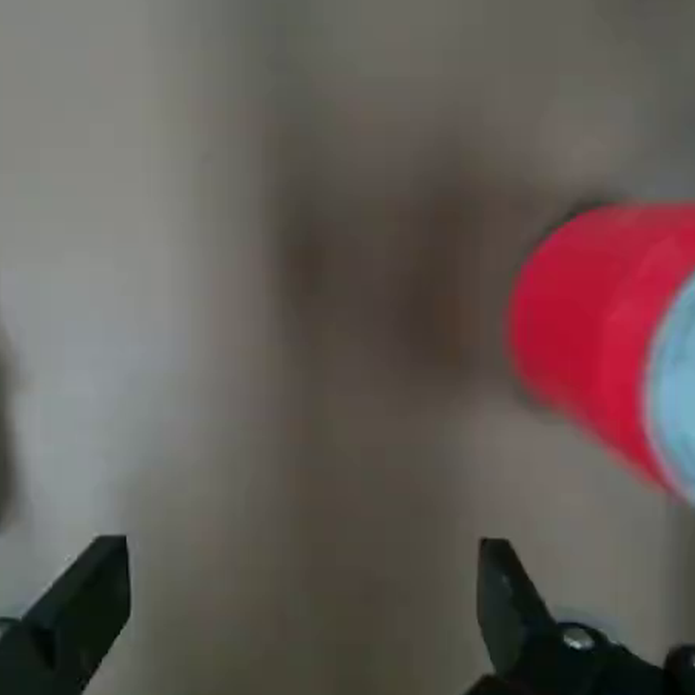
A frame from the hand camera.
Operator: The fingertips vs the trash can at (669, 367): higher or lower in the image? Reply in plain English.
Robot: The fingertips are lower in the image.
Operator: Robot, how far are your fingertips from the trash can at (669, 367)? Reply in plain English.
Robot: Straight-line range from the fingertips to the trash can at (669, 367): 23.1 cm.
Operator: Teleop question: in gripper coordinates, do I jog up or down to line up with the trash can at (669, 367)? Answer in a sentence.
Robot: For pointing at the trash can at (669, 367), the required vertical shift in the tool frame is up.
